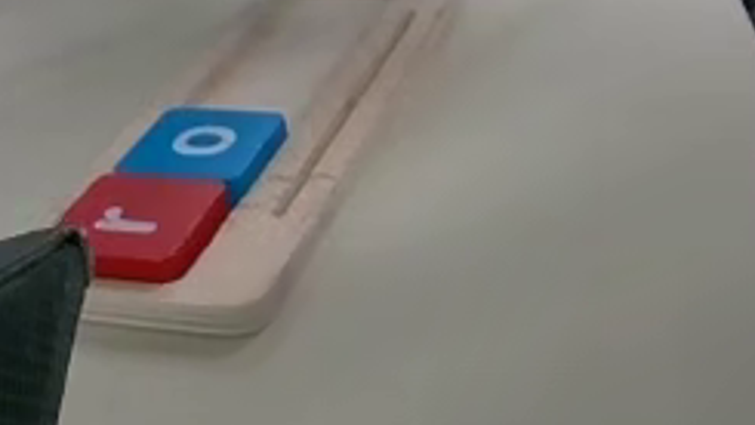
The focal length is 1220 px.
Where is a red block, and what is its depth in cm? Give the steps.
Pixel: (146, 226)
Opposite edges: (62, 223), (216, 233)
Apparent size = √((216 − 62)² + (233 − 223)²) = 154 px
Real size ≈ 3.2 cm
Depth = focal length × real size / apparent size = 1220 × 3.2 / 154 = 25.4 cm
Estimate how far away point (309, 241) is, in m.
0.242
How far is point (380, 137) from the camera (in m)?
0.279
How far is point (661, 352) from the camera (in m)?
0.208
